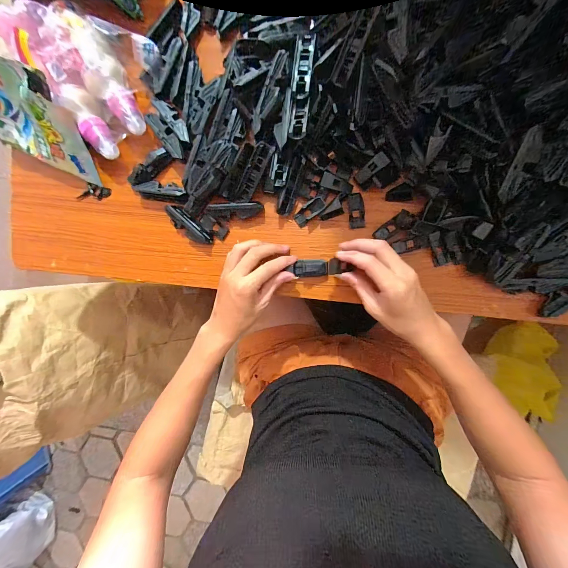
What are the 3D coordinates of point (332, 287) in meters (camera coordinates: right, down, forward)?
(0.062, 0.005, 0.351)

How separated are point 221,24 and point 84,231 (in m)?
0.327

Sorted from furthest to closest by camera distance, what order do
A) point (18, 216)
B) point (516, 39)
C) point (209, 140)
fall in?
point (18, 216) > point (209, 140) > point (516, 39)

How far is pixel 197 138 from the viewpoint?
344mm

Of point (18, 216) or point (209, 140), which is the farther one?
point (18, 216)

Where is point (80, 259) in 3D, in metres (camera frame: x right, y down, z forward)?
(-0.296, -0.035, 0.405)

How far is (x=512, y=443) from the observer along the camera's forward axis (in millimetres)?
277

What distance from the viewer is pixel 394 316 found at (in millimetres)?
289

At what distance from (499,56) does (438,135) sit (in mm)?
77

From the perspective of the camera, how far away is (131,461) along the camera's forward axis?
0.987ft

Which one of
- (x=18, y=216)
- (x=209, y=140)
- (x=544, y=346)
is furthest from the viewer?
(x=544, y=346)

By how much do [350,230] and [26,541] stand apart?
177.1 centimetres

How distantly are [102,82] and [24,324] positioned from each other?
0.444 meters

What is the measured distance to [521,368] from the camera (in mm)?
778

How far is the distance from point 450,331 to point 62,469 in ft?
5.705

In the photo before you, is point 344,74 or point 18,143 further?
point 18,143

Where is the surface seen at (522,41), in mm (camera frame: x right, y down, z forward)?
(214, -218, 250)

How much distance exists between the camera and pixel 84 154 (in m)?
0.353

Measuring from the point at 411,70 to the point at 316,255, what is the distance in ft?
0.693

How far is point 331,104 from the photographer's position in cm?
31.0

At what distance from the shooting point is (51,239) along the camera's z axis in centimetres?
40.1

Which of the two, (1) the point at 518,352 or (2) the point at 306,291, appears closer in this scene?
(2) the point at 306,291

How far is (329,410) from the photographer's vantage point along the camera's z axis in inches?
15.26
